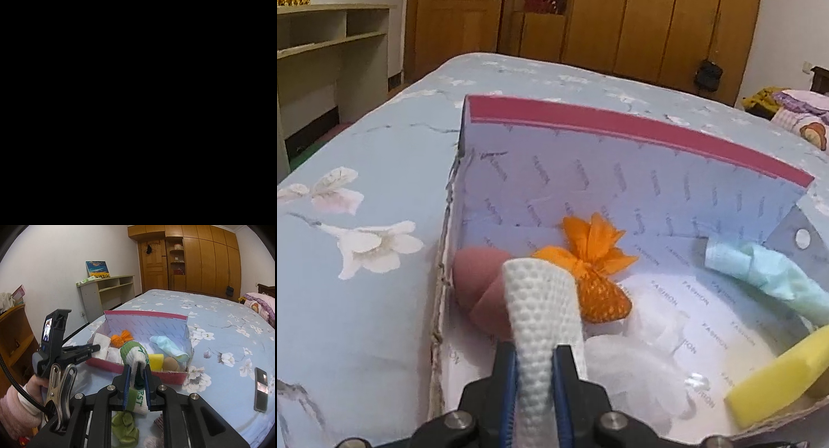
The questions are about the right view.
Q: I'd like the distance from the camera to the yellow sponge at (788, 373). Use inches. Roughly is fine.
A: ~5 in.
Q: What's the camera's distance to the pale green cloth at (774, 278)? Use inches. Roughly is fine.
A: ~8 in.
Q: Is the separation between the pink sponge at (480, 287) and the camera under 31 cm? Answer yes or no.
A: Yes.
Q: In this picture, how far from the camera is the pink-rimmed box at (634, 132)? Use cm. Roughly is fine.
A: ~20 cm.
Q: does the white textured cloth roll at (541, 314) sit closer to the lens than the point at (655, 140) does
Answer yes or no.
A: Yes.
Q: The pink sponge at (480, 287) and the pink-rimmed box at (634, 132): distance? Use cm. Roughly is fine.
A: ~13 cm.
